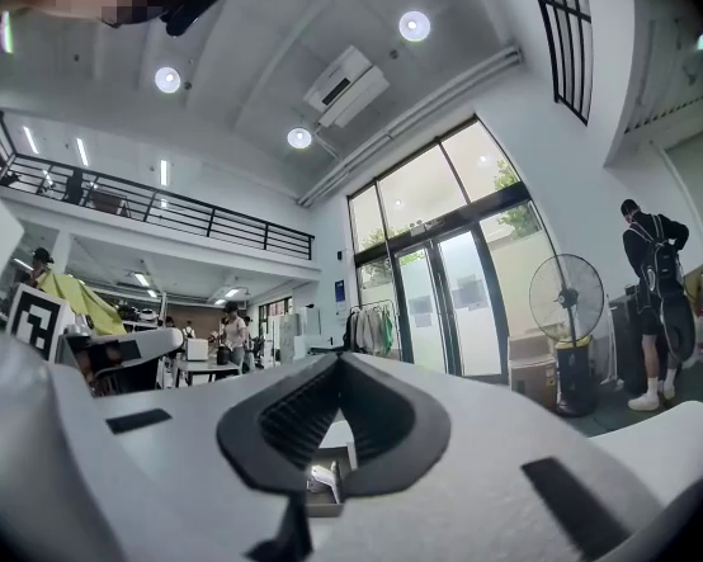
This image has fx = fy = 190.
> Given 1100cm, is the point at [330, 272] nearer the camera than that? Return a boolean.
True
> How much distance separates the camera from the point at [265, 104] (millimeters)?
Around 3124mm.
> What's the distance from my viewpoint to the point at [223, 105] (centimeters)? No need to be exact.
Depth: 288cm.
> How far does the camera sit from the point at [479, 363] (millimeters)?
2483mm or so.
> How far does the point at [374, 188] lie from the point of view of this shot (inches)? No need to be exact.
I'd say 164in.
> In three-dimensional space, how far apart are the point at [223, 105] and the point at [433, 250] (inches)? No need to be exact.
Roughly 230in in a straight line.
